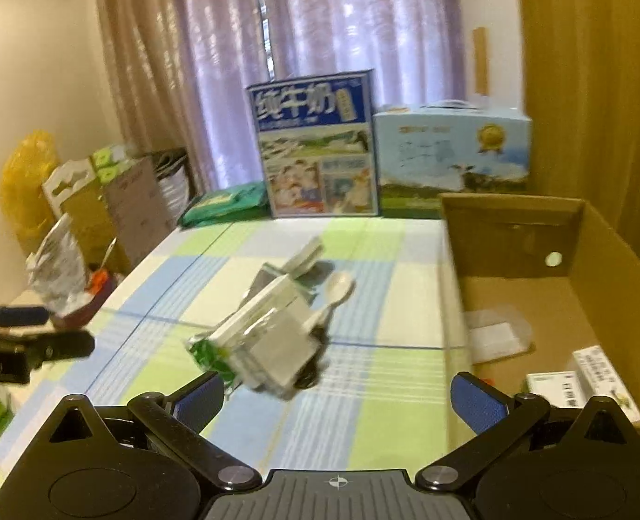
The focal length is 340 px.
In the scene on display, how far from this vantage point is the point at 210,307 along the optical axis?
1.655 ft

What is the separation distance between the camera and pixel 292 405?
1.117 ft

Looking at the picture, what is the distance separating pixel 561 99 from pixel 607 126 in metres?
0.13

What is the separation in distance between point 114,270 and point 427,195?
1.17m

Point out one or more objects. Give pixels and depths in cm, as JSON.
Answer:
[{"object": "open cardboard box", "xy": [618, 267], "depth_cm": 28.6}, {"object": "carton", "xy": [264, 314], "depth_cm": 37.3}, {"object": "white plastic spoon", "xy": [334, 295], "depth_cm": 47.9}]

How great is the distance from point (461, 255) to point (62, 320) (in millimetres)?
1212

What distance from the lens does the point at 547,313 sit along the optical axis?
0.38 metres

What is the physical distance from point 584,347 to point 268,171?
60.8 centimetres

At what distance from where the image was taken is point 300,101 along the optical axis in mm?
574

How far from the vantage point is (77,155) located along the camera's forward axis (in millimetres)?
1600

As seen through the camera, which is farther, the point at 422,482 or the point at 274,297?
the point at 274,297

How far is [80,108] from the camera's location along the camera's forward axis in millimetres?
1564

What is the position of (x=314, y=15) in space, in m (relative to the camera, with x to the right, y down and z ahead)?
(-0.036, -1.075, 1.252)

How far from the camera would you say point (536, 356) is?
333mm

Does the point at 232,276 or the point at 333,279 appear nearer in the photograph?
the point at 333,279

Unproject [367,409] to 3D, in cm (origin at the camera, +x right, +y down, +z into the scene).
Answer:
(4.6, 14.9, 32.4)

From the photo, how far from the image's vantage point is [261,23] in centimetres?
128.2

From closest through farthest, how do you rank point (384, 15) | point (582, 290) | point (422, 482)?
1. point (422, 482)
2. point (582, 290)
3. point (384, 15)
